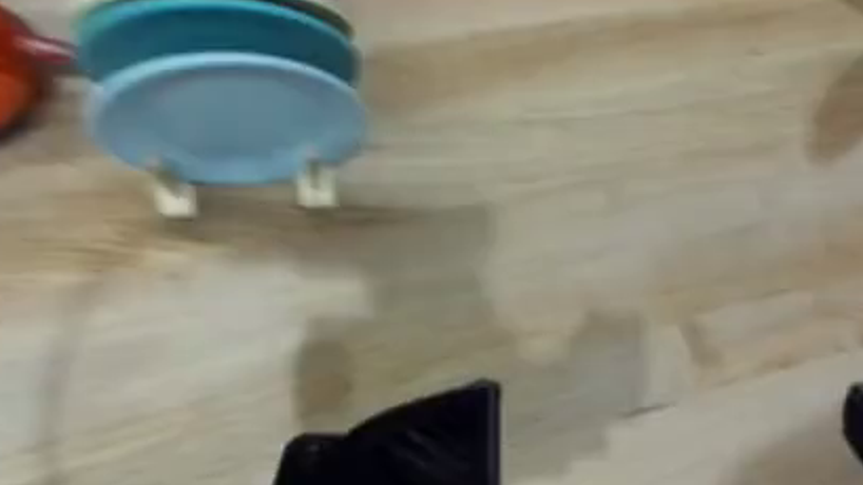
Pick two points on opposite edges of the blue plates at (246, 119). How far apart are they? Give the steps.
Real size ≈ 11.0 cm
Opposite edges: (89, 119), (363, 119)
Size in pixels = 363 - 89 = 274 px
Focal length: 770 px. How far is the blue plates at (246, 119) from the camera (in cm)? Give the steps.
Depth = focal length · real size / size in pixels = 770 · 11.0 / 274 = 30.9 cm
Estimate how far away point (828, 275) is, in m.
0.485
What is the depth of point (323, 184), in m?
0.394
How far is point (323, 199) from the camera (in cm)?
39.4
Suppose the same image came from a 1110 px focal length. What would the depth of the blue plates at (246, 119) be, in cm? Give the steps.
Depth = focal length · real size / size in pixels = 1110 · 11.0 / 274 = 44.6 cm
